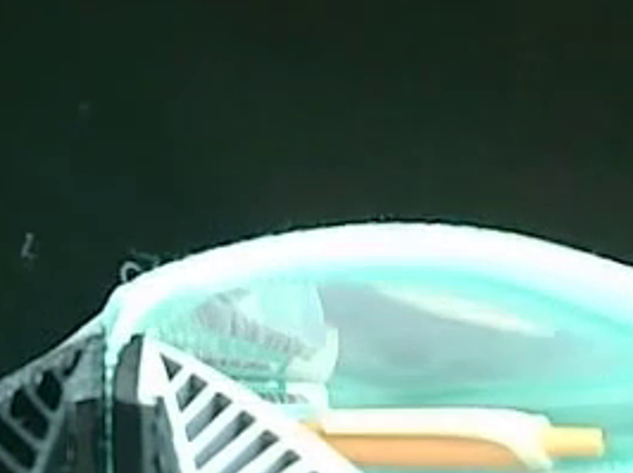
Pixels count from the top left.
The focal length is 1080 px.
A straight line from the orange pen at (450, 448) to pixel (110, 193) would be 12.8 centimeters long.
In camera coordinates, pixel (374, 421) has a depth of 17.3 centimeters.
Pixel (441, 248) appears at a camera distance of 17.6 centimeters.
